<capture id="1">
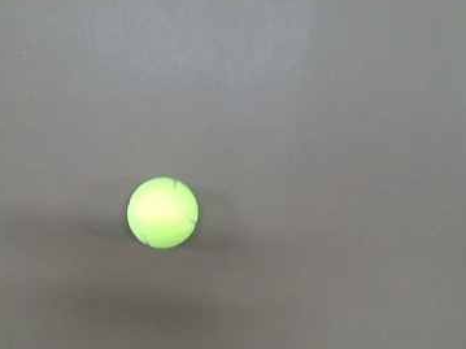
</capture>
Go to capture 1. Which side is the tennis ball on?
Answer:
Left
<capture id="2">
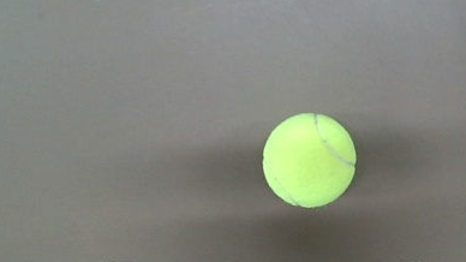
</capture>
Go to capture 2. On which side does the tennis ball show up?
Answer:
Right
